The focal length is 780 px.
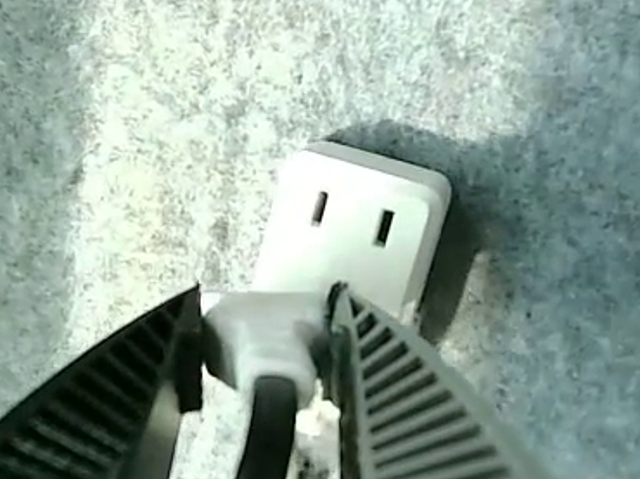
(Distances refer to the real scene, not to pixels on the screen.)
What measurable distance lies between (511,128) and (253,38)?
53mm

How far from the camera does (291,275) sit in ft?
0.49

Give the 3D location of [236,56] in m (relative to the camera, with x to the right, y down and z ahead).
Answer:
(-0.017, -0.038, 0.158)

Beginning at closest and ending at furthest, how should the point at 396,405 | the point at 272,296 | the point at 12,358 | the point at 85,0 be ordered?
the point at 396,405 < the point at 272,296 < the point at 85,0 < the point at 12,358

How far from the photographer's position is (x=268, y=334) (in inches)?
5.07

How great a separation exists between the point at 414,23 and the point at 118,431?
0.09 m

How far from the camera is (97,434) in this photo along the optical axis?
0.10 m

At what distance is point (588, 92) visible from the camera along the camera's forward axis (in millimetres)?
146

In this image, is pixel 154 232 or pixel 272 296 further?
pixel 154 232

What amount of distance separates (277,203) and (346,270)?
0.02 metres

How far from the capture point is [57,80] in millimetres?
168

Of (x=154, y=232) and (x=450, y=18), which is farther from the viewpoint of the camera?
(x=154, y=232)

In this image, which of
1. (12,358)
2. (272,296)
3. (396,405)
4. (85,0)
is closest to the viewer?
(396,405)

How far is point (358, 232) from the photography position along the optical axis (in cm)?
14.5

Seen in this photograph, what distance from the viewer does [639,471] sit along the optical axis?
0.16m

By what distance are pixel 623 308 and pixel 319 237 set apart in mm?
58

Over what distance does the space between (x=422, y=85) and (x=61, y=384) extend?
0.288ft

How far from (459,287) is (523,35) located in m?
0.05

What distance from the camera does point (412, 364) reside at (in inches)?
4.46

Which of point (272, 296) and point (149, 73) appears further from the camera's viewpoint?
point (149, 73)

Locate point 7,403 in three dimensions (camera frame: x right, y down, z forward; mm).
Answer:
(-77, 40, 188)

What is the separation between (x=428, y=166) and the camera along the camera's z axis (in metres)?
0.15

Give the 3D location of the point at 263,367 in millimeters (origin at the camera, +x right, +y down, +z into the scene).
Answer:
(-9, 20, 121)
